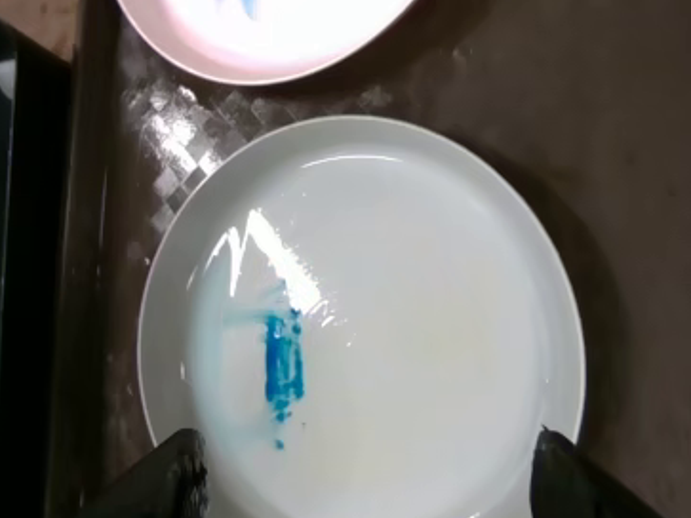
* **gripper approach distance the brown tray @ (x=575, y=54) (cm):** 16.8
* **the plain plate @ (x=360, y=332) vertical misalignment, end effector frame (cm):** down: 7.1
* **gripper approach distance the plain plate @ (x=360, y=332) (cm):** 14.1
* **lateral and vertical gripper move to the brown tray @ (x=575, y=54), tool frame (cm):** right: 7.7, then up: 3.6
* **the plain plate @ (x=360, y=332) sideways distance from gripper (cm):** left: 0.4
